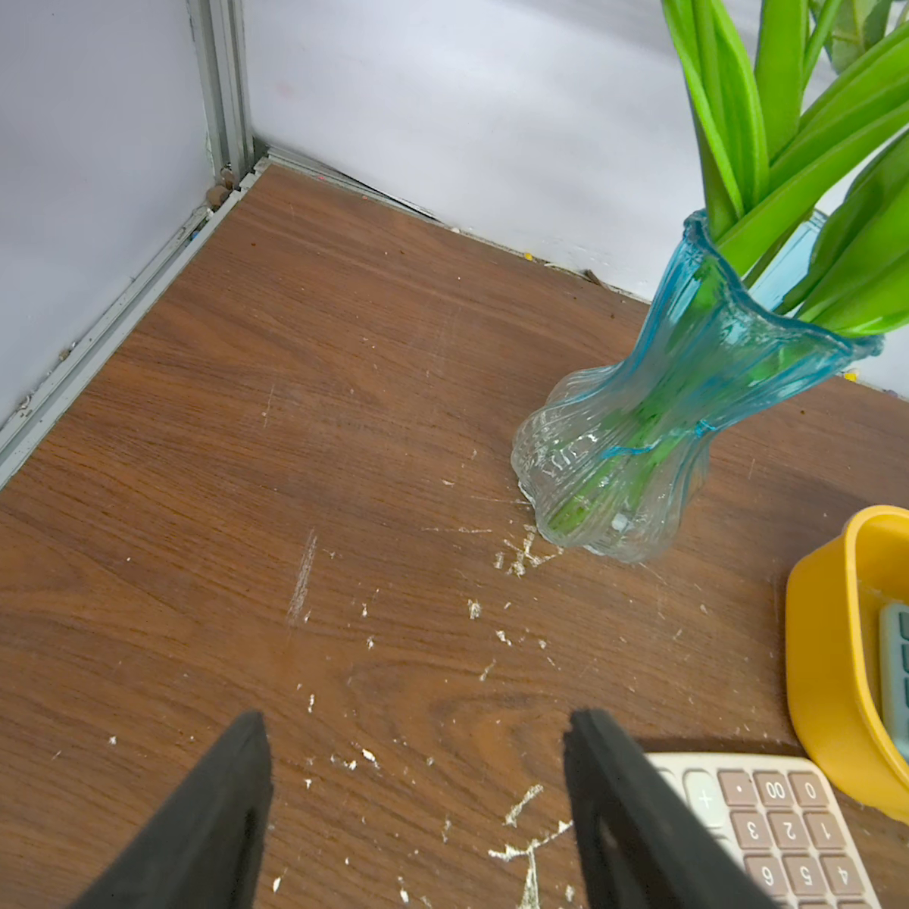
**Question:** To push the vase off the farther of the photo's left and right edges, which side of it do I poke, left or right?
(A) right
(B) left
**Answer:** (A) right

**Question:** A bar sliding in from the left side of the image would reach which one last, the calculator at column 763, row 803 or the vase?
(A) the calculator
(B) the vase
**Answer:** (A) the calculator

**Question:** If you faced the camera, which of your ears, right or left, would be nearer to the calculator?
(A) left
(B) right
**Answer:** (A) left

